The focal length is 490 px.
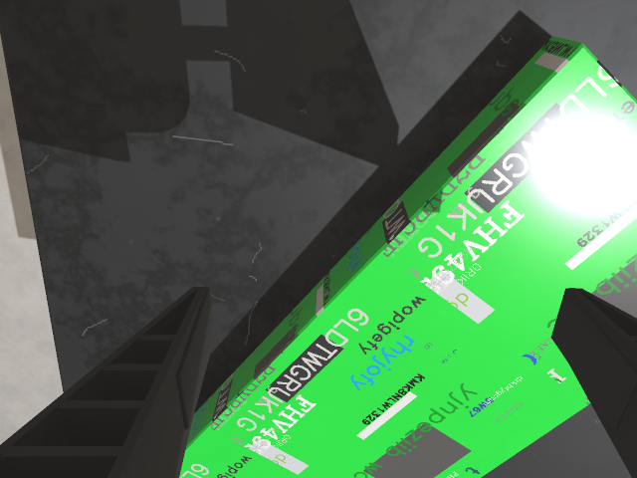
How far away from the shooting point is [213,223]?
18.9cm

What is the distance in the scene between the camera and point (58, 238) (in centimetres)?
19.3

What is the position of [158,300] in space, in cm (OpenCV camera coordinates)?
(-6.8, 2.6, 20.6)

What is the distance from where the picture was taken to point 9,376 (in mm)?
1171

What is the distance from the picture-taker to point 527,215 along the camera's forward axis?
0.528 feet

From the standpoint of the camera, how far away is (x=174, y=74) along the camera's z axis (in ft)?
0.536

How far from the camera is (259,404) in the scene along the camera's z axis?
20.3cm

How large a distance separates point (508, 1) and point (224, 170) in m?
0.109

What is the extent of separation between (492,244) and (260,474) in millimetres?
149

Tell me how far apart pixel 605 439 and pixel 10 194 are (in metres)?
1.042

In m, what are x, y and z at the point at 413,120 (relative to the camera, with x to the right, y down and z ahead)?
(0.033, -0.041, 0.169)

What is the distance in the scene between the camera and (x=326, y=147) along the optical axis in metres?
0.174

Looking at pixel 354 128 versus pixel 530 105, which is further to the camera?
pixel 354 128

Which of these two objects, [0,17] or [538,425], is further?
[538,425]

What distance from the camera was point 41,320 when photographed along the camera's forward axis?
1.089 m

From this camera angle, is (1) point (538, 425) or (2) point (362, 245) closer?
(2) point (362, 245)

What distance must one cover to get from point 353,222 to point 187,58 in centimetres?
8.3
